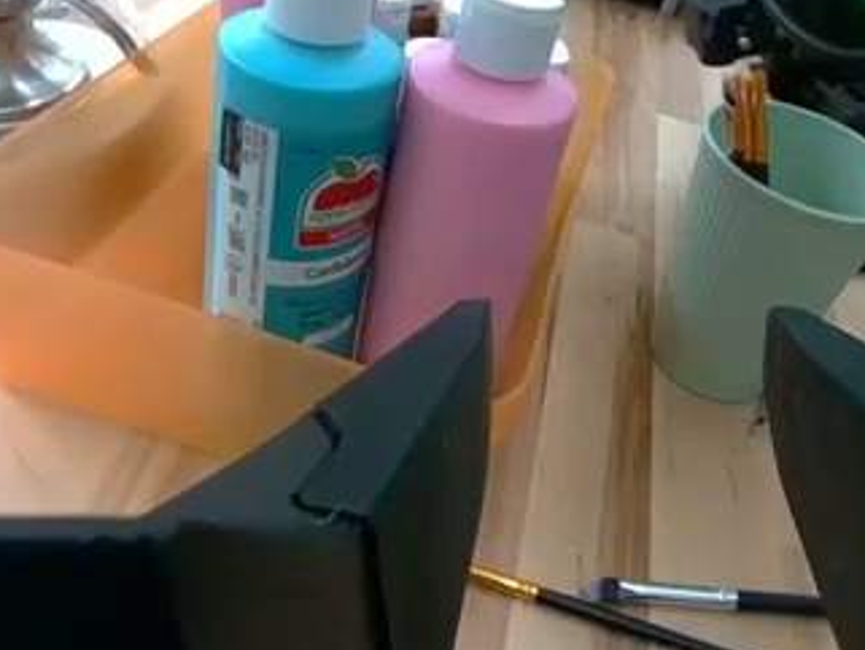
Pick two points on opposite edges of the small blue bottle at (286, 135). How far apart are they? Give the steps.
Real span ~ 4.5 cm
Endpoints: (218, 126), (389, 149)
Apparent span = sqrt((389 - 218)**2 + (149 - 126)**2) = 173 px
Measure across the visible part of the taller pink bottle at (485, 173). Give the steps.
Real span ~ 4.5 cm
Endpoints: (394, 156), (553, 186)
Apparent span = sqrt((553 - 394)**2 + (186 - 156)**2) = 162 px
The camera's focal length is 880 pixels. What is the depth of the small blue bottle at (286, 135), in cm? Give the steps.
Depth = focal length * real span / apparent span = 880 * 4.5 / 173 = 22.9 cm
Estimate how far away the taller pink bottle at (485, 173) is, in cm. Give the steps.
Depth = focal length * real span / apparent span = 880 * 4.5 / 162 = 24.4 cm
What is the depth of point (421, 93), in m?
0.23
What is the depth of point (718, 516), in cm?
31.8
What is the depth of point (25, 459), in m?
0.27
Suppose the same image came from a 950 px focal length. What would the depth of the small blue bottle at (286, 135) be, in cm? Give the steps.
Depth = focal length * real span / apparent span = 950 * 4.5 / 173 = 24.7 cm
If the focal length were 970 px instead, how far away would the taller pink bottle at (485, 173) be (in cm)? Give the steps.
Depth = focal length * real span / apparent span = 970 * 4.5 / 162 = 26.9 cm
